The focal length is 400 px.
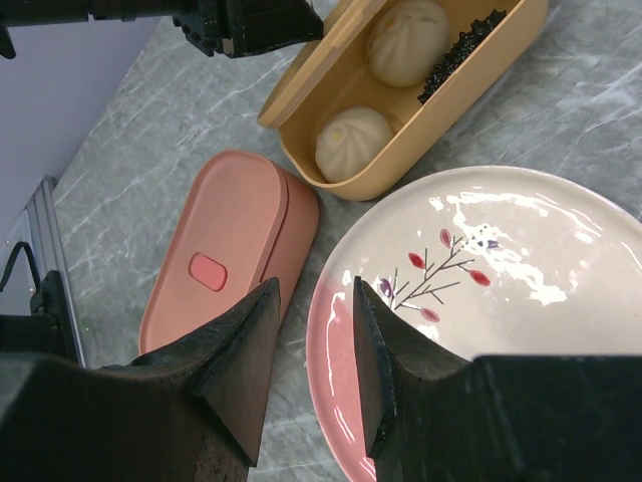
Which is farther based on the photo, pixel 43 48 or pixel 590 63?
pixel 43 48

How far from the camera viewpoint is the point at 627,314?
18.4 centimetres

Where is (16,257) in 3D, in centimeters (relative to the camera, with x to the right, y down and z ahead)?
(-51.4, 3.1, 64.3)

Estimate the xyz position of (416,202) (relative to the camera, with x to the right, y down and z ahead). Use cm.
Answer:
(5.7, -2.3, 25.5)

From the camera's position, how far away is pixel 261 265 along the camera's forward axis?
0.265 metres

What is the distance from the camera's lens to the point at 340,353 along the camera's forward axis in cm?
26.4

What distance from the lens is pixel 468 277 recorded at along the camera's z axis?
0.749ft

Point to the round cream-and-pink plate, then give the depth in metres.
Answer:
[522,292], 0.211 metres

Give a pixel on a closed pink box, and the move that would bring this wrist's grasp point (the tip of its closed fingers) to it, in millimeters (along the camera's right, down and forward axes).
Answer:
(226,265), offset (-69, 1, 137)

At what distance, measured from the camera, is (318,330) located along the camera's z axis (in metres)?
0.275

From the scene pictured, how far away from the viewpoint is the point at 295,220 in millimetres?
275

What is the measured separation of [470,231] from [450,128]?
2.98 inches

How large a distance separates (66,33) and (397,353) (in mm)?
649

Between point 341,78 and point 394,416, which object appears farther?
point 341,78

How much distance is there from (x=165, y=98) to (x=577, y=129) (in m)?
0.449

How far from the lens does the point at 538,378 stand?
0.106ft

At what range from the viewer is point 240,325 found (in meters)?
0.097

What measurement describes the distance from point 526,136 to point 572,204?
0.054 metres

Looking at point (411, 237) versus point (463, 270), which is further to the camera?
point (411, 237)
